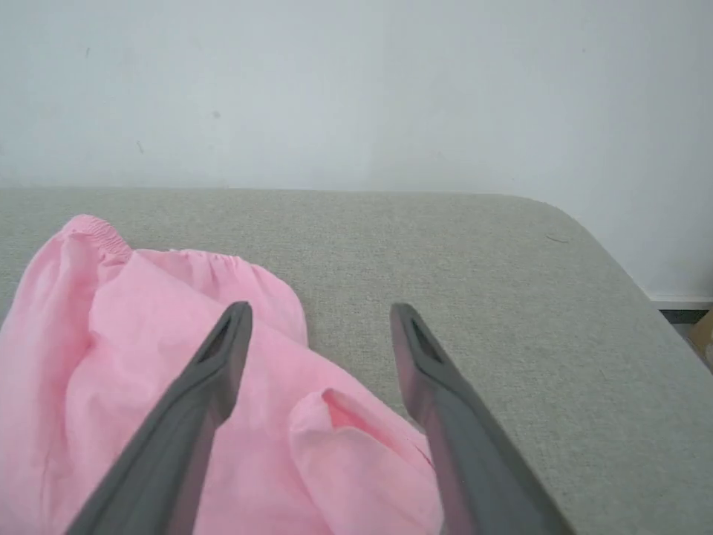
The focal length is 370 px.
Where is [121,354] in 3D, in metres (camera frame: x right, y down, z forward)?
(-0.120, 0.044, 0.176)

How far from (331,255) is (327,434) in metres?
0.176

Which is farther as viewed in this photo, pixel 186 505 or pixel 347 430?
pixel 347 430

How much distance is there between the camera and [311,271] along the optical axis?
29.7cm

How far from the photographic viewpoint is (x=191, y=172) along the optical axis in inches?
21.39

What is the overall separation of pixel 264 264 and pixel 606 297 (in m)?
0.288

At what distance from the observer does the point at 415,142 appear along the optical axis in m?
0.529

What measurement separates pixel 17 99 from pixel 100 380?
0.541m

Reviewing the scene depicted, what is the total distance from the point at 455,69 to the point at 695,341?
74.7cm

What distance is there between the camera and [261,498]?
15.9cm

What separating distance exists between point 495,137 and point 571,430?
1.385ft

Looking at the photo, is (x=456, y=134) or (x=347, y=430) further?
(x=456, y=134)

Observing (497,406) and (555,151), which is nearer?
(497,406)

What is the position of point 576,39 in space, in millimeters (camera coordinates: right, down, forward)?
(262, -272, 449)

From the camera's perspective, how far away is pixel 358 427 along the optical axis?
167 mm

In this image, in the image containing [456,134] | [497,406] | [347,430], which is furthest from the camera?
[456,134]

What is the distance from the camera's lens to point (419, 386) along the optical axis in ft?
0.277

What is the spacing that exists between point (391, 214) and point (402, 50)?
217 millimetres

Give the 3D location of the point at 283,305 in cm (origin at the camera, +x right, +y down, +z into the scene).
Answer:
(-4.8, 2.5, 23.8)

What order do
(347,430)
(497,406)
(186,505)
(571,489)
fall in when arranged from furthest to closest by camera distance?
(497,406), (571,489), (347,430), (186,505)

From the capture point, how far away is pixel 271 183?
1.840 feet

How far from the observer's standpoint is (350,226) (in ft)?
1.183

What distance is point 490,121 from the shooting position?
51.3cm
